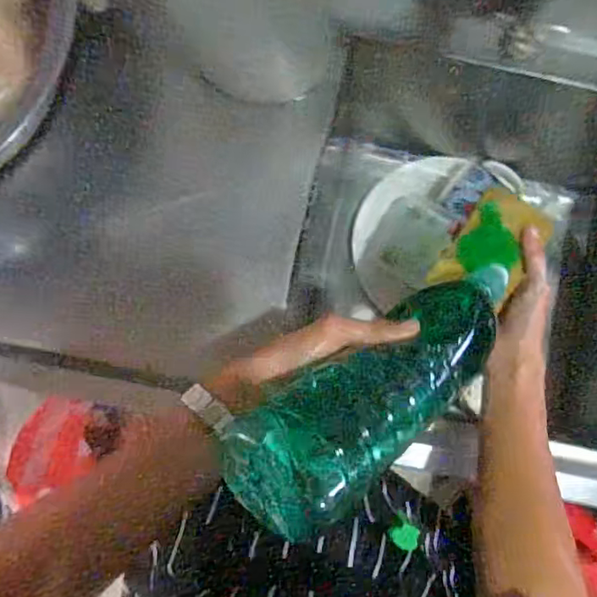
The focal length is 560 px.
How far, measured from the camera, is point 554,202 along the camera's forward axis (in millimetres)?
790

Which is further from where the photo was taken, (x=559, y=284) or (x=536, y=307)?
(x=559, y=284)

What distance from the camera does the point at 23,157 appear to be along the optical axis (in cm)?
59.8

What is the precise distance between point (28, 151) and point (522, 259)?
48.3cm

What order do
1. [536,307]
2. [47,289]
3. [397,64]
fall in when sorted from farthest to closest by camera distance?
[397,64] > [47,289] > [536,307]

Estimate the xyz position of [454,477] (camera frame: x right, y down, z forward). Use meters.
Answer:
(0.144, 0.162, 0.482)

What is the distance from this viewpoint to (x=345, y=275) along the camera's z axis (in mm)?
824

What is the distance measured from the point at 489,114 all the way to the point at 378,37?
19.3cm

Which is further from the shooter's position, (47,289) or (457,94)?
(457,94)

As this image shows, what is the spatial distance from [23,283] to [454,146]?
0.578m

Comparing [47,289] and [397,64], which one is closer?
[47,289]

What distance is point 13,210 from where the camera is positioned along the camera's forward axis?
2.010ft

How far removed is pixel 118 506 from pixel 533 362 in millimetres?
331

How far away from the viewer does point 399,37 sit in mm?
691

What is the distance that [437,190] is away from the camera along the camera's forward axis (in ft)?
2.522

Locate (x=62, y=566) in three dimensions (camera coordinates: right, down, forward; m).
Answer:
(-0.135, 0.158, 0.342)

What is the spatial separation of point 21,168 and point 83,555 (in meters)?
0.401

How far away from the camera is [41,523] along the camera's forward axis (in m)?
0.345

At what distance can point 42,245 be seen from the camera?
62.6 centimetres

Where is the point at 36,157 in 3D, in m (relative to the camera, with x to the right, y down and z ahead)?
(-0.248, -0.136, 0.601)

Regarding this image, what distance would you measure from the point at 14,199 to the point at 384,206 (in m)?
0.450

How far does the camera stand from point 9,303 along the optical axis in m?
0.632

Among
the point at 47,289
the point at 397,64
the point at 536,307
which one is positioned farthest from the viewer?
the point at 397,64
